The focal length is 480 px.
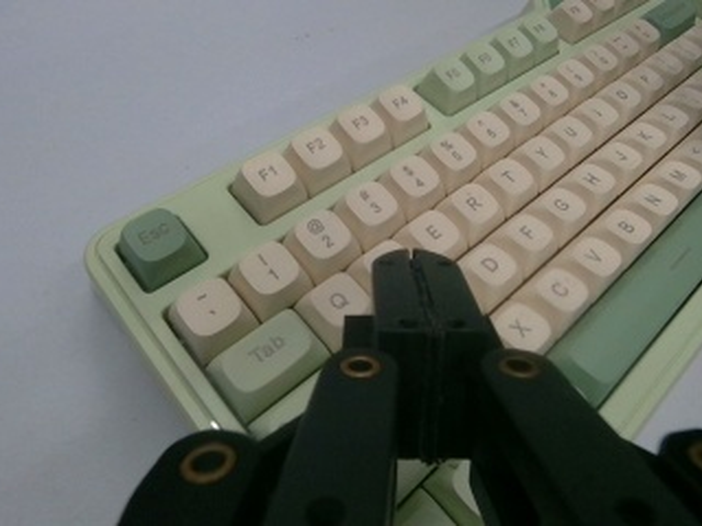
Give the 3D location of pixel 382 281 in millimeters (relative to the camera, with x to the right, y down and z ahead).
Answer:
(6, 3, 85)

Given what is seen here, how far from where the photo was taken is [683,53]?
213 mm

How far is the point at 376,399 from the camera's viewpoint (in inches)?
2.42

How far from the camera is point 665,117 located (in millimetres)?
186

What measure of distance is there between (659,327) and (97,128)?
0.228 m

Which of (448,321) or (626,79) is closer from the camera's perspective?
(448,321)

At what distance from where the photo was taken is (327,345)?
0.416 feet

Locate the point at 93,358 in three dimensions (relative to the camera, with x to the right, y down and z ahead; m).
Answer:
(-0.081, 0.030, 0.150)

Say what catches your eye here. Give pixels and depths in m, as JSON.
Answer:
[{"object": "keyboard", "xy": [553, 165], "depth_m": 0.166}]

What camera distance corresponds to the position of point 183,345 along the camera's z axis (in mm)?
126

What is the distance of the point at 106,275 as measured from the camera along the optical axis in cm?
13.5

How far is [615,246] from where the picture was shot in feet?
0.488

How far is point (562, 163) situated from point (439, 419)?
12.7 centimetres

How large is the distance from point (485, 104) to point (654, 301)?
9.6cm

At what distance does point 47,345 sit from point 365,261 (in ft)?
0.345

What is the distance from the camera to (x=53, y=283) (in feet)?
0.542

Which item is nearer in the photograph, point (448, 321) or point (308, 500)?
point (308, 500)

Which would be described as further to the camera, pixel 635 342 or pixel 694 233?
pixel 694 233
